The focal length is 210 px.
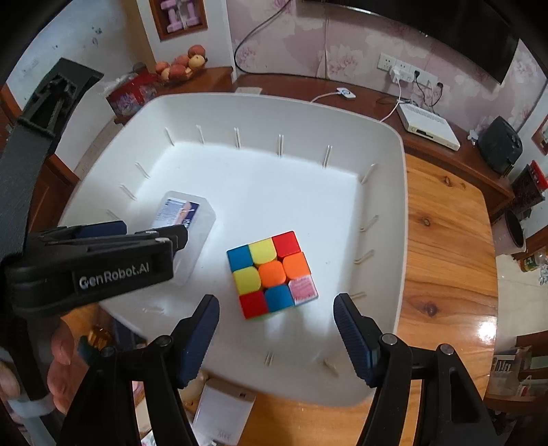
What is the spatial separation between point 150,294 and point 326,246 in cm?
19.3

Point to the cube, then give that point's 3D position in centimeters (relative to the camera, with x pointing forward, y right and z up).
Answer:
(272,272), at (14.7, -0.4, -2.1)

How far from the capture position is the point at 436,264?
0.664 feet

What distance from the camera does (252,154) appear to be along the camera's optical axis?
256 mm

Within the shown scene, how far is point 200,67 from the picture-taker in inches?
25.47

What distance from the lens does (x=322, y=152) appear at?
0.754 feet

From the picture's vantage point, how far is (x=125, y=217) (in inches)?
8.87

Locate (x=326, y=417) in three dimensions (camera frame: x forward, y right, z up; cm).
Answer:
(14.8, 4.7, -16.9)

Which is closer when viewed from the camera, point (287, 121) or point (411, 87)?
point (287, 121)

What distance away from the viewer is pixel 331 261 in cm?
20.6

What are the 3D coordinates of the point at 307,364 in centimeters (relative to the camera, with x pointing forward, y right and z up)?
(16.8, 2.7, -11.1)

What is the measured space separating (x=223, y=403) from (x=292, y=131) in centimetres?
27.9

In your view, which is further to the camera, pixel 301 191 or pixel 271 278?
pixel 301 191

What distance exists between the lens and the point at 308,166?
0.813 ft

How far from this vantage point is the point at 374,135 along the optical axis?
0.183m

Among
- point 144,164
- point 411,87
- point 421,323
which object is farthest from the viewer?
point 411,87

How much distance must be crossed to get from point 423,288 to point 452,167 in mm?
907

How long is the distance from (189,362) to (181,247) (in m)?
0.098
